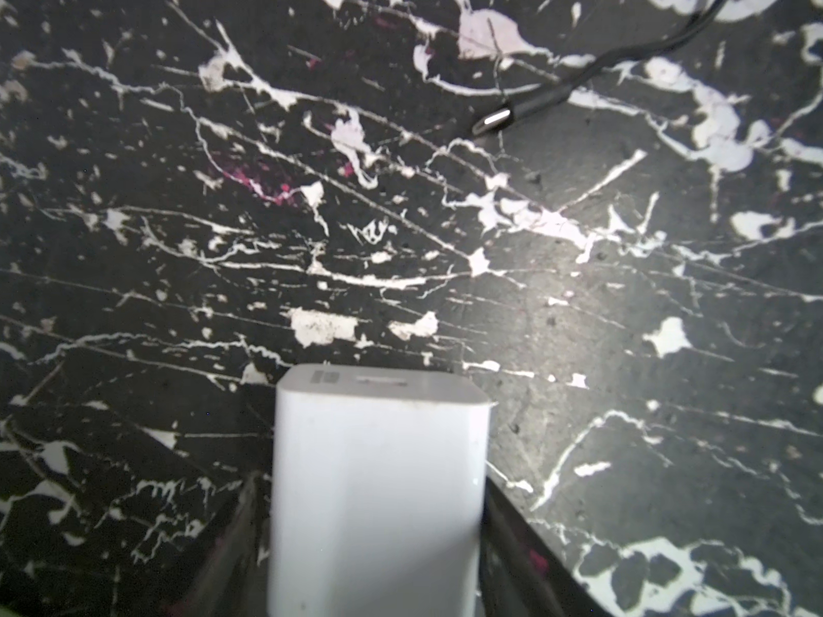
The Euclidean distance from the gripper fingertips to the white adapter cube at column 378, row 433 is 3.2 centimeters.
